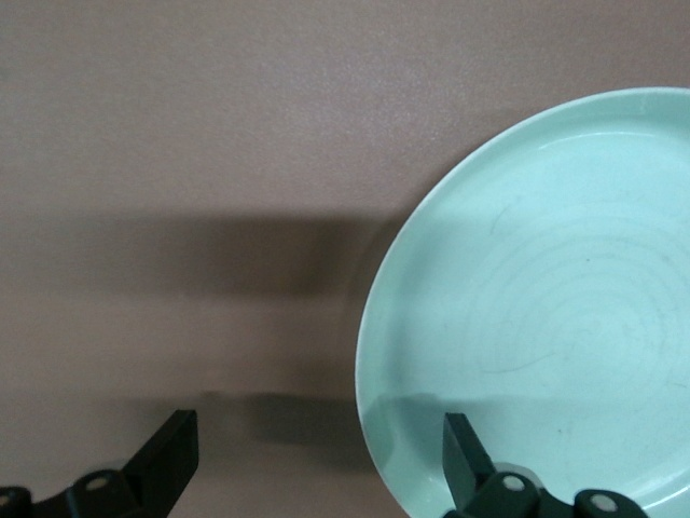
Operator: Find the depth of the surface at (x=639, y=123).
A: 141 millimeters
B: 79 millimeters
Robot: A
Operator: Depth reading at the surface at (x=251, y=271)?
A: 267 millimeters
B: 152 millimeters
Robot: B
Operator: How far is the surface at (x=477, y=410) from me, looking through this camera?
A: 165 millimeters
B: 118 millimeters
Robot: A
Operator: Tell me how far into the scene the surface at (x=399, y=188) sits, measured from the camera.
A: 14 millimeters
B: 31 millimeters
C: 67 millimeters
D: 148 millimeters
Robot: D
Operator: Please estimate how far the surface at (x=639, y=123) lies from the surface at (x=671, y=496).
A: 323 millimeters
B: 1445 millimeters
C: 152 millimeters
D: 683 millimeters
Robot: C
